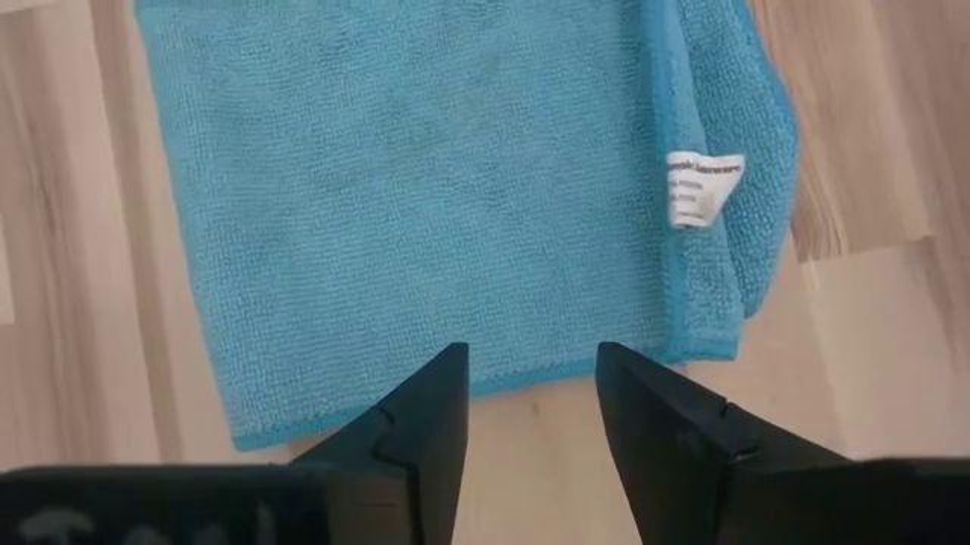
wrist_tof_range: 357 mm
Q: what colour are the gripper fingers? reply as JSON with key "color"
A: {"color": "black"}
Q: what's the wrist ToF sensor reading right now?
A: 357 mm
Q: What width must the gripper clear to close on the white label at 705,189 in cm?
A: 2.1
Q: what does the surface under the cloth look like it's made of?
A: It looks like wood, with visible grain and plank seams.
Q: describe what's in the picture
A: A blue cloth with a white tag lies partly folded on a light wood surface, with two black gripper fingers in front of it.
